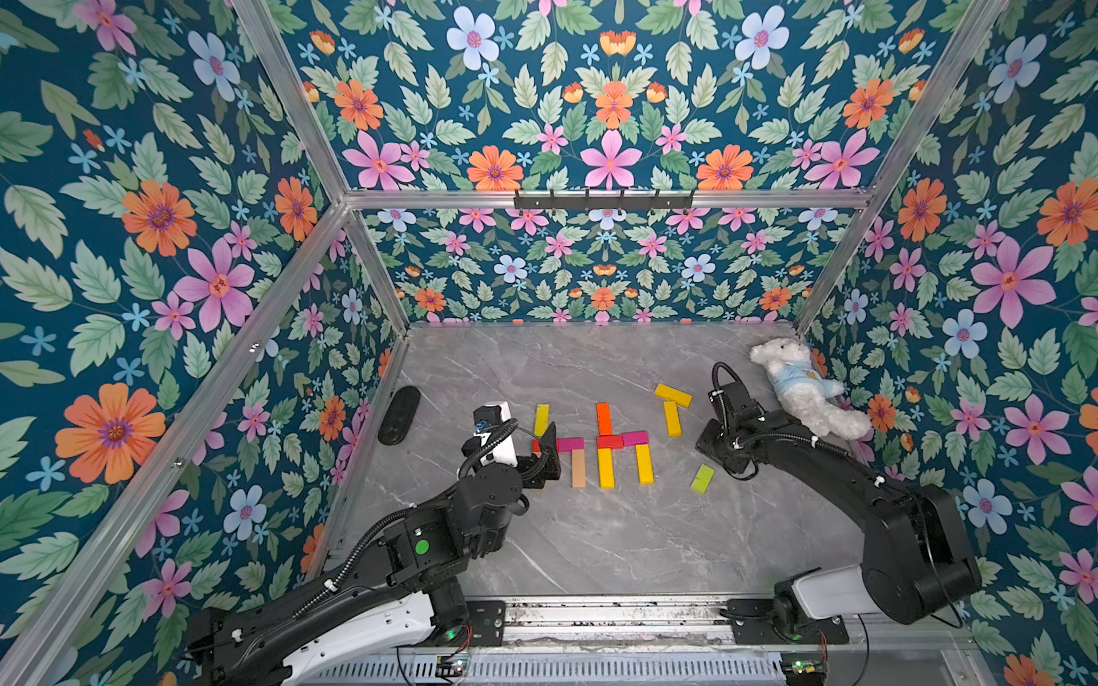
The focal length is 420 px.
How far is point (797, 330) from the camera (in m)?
1.247
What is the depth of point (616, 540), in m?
0.853
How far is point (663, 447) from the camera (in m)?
0.982
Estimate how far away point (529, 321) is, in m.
1.261
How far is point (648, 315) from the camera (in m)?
1.242
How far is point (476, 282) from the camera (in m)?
1.156
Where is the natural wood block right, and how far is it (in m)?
(579, 457), 0.954 m
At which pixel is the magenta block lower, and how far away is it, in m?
(634, 438), 0.982 m
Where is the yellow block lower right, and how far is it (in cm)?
(606, 460), 94.2 cm
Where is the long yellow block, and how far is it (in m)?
(542, 414), 1.026 m
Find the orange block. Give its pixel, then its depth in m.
(604, 415), 1.021 m
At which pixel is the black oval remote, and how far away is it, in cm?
(400, 416), 99.7 cm
